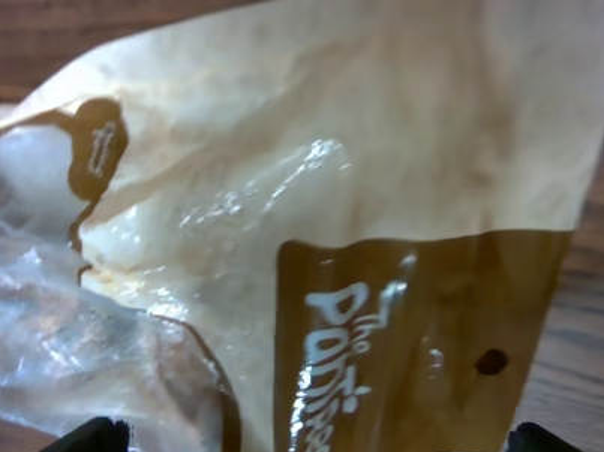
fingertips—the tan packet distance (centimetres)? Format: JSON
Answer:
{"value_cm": 6.2}
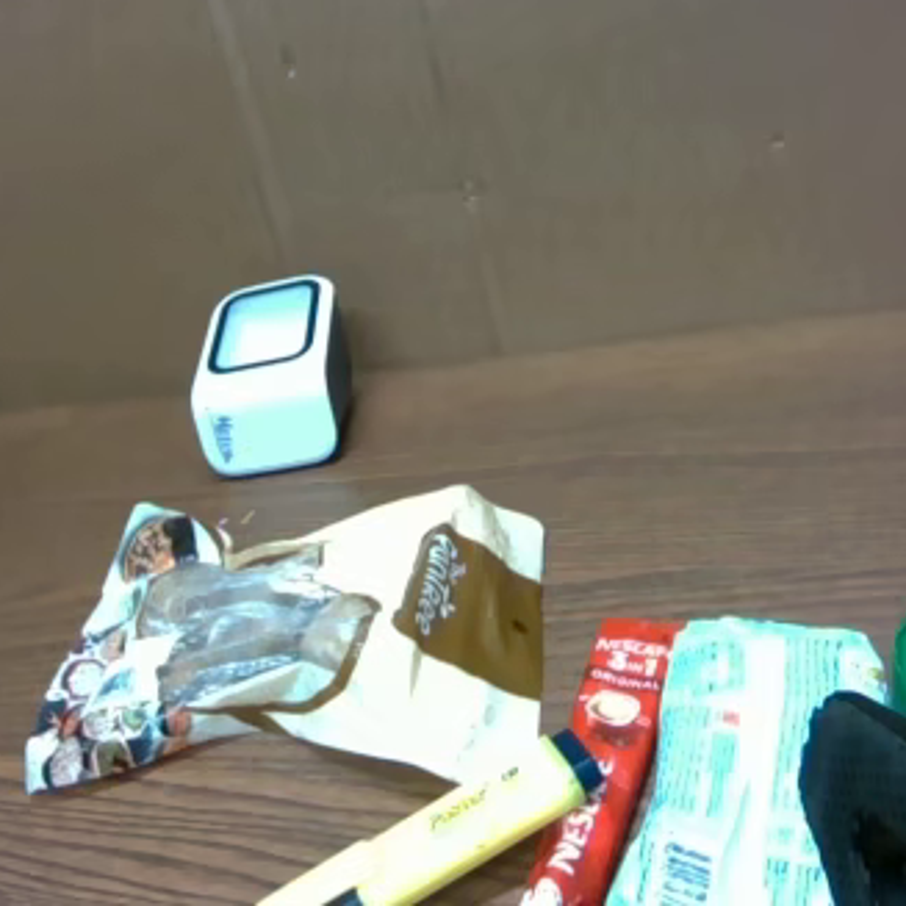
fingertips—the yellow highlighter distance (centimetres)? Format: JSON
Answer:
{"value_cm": 20.6}
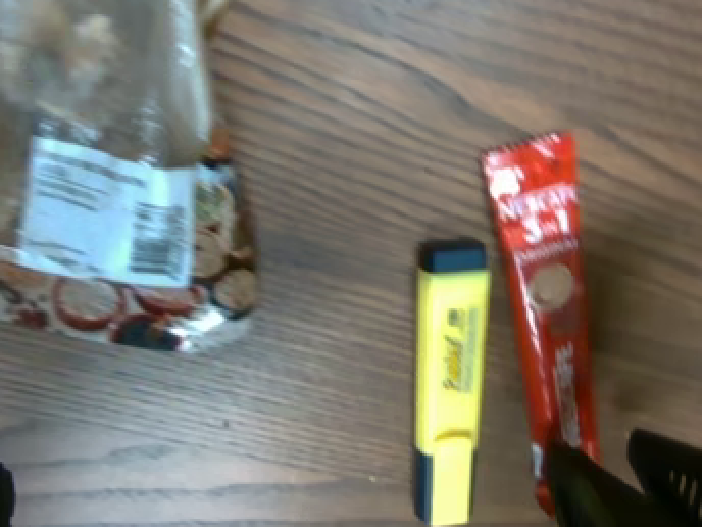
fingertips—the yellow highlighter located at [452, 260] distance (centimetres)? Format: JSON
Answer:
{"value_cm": 14.3}
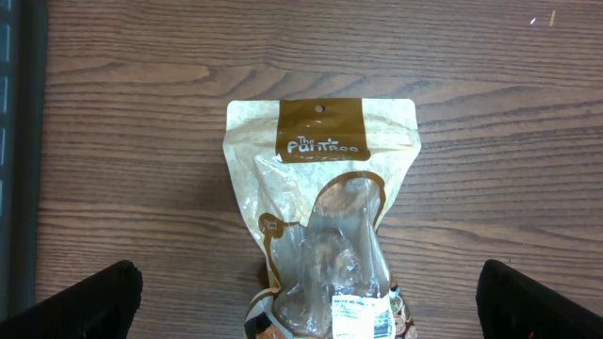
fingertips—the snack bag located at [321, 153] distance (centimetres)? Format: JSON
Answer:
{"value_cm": 14.1}
